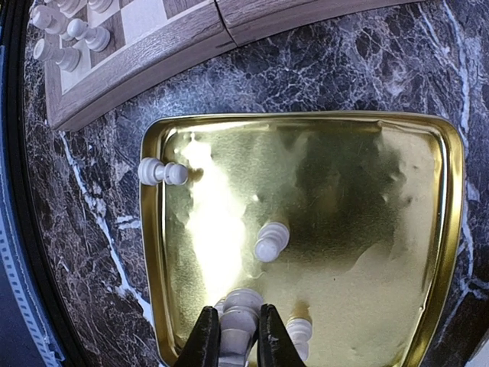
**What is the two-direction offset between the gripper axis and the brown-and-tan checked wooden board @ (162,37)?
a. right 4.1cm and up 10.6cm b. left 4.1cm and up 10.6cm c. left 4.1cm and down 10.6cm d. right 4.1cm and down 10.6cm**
b. left 4.1cm and up 10.6cm

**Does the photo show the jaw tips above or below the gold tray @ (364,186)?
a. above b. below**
b. below

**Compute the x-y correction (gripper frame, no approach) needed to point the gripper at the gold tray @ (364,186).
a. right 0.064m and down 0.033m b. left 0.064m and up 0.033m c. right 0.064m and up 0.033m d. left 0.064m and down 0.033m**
c. right 0.064m and up 0.033m

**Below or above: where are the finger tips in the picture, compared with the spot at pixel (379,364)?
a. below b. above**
b. above

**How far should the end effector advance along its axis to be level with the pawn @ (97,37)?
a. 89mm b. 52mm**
a. 89mm

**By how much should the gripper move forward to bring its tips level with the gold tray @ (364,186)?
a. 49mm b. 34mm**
a. 49mm

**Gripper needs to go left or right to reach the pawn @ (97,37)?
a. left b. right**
a. left

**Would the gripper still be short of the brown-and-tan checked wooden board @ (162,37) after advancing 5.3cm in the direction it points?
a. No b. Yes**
b. Yes

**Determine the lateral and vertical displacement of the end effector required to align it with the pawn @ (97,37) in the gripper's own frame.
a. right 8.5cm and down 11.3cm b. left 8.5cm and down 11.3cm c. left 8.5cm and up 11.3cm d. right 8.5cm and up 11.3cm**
c. left 8.5cm and up 11.3cm

